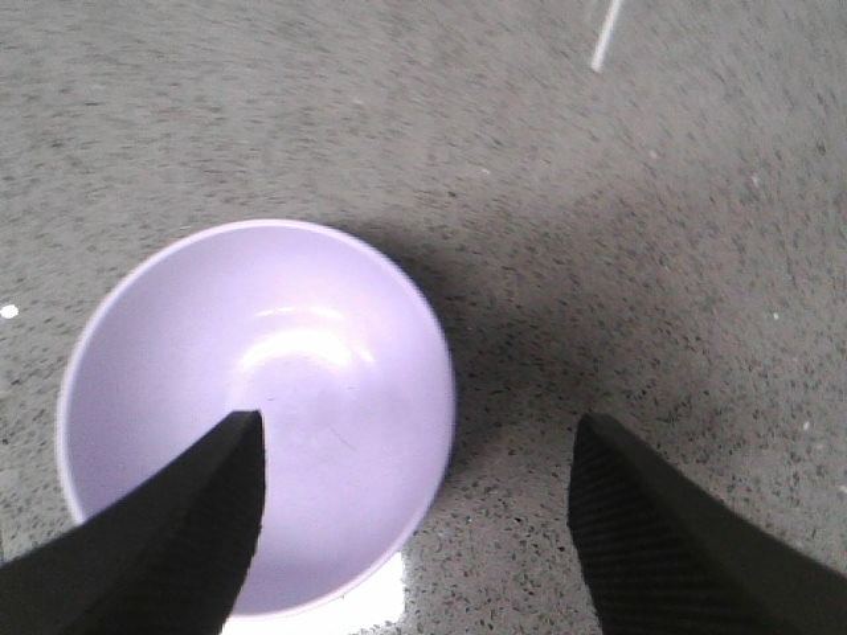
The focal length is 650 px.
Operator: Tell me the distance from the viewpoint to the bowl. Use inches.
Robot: approximately 11 inches
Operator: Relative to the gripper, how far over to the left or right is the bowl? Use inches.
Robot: 2 inches left
